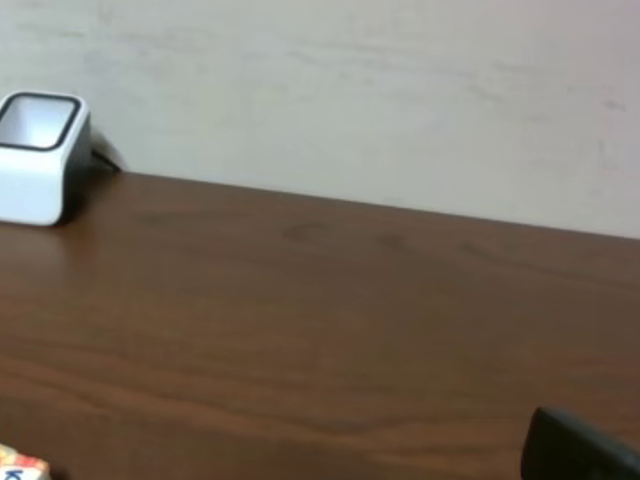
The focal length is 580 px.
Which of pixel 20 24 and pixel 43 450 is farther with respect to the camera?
pixel 20 24

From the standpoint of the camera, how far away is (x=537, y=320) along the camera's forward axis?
18.10 inches

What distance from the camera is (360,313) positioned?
0.430 m

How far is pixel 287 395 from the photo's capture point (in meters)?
0.342

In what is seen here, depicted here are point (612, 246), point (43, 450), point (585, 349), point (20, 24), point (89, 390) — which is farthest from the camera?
point (612, 246)

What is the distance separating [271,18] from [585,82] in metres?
0.279

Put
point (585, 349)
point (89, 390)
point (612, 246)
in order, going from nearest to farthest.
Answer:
point (89, 390) < point (585, 349) < point (612, 246)

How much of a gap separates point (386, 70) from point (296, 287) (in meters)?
0.223

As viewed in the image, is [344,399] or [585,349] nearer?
[344,399]

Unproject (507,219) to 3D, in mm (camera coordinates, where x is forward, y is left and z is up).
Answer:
(608, -181, 19)

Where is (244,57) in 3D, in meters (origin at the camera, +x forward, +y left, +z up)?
(0.530, 0.070, 0.167)

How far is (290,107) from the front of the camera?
552mm

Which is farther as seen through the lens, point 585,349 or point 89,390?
point 585,349

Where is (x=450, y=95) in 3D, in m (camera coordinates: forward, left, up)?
(0.550, -0.114, 0.130)

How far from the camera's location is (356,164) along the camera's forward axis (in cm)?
57.9

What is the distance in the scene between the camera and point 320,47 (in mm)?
528

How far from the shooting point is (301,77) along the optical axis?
538mm

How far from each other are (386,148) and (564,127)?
0.156 m

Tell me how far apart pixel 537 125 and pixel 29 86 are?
48.4 centimetres

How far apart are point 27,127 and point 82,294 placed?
172 millimetres

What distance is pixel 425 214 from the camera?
0.599 metres

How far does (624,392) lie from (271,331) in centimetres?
22.9

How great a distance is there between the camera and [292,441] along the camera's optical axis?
313 millimetres
